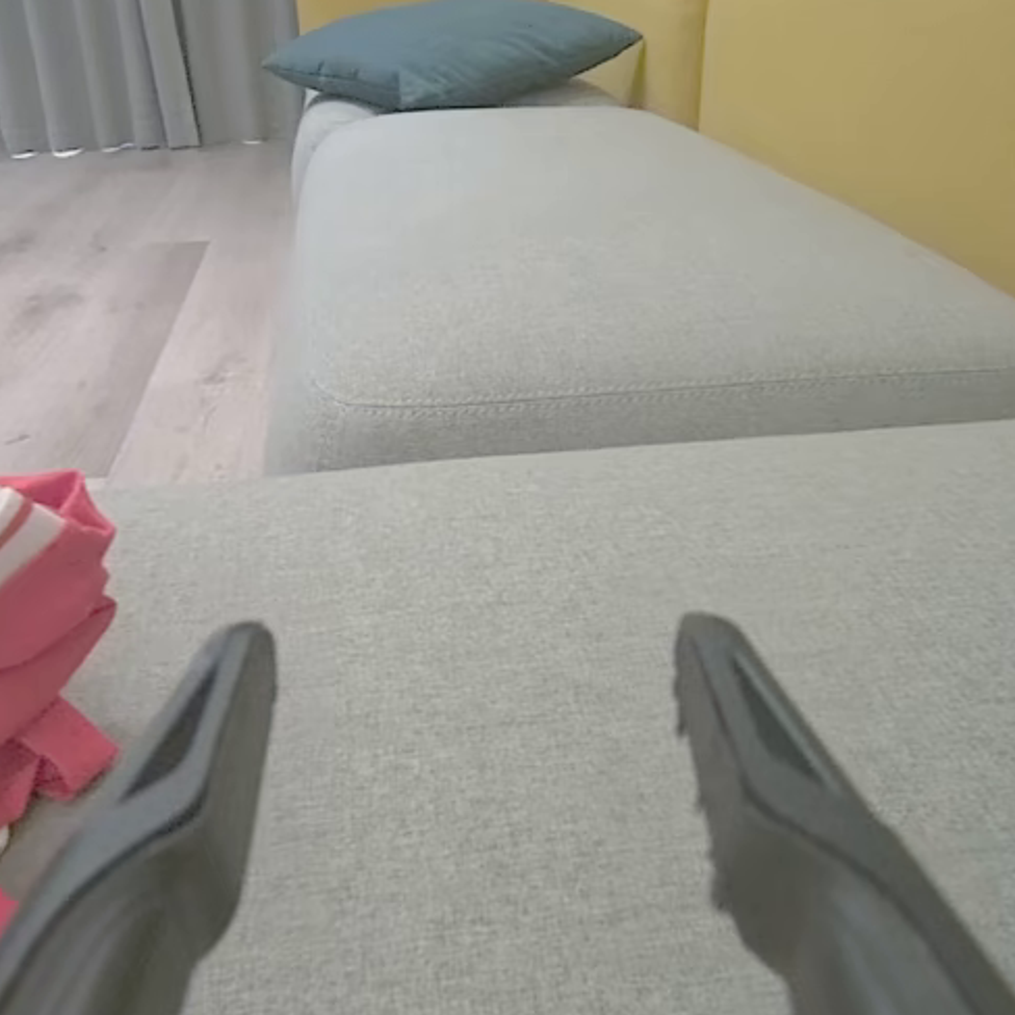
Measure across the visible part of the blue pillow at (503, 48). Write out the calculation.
True size: about 64.8 cm
Endpoints: (266, 59), (634, 42)
Size in pixels = sqrt((634 - 266)^2 + (59 - 42)^2) = 368 px
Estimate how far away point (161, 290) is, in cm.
202.6
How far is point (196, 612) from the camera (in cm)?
35.5
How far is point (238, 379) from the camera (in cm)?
159.2
